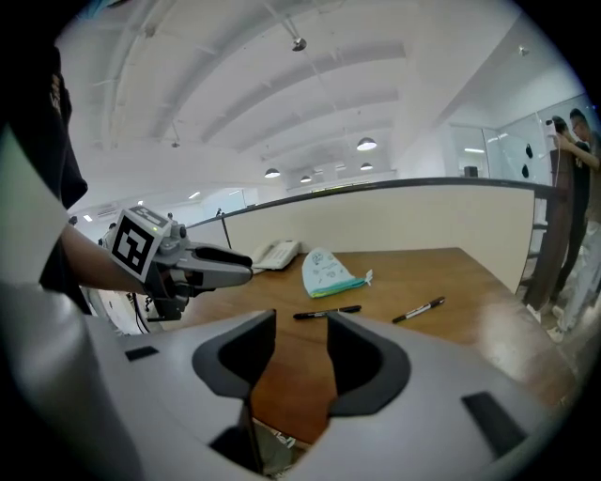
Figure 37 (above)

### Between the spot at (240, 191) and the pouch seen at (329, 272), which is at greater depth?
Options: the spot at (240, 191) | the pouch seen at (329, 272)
the spot at (240, 191)

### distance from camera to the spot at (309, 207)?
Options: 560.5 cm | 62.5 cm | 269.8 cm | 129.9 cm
62.5 cm

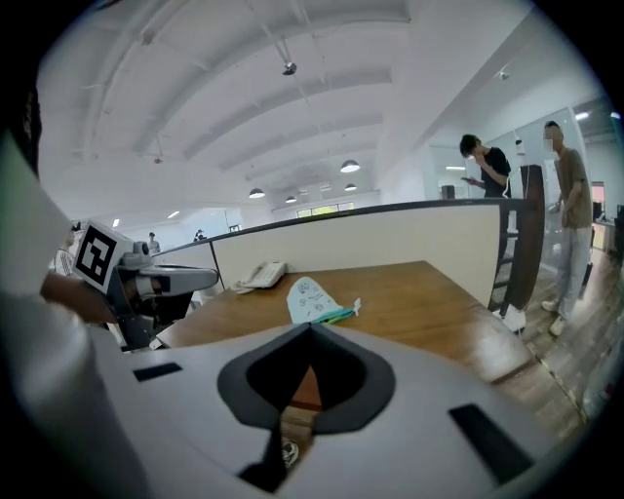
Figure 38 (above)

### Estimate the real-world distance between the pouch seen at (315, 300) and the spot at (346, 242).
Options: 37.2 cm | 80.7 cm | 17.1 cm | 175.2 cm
37.2 cm

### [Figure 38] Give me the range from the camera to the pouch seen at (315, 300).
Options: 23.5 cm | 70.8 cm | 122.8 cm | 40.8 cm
40.8 cm

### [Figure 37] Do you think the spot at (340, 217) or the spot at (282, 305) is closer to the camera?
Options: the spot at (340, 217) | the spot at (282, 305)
the spot at (282, 305)

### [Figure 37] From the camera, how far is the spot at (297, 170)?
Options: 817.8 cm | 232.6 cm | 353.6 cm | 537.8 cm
537.8 cm

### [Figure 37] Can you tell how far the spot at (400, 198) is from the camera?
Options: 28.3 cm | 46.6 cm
46.6 cm

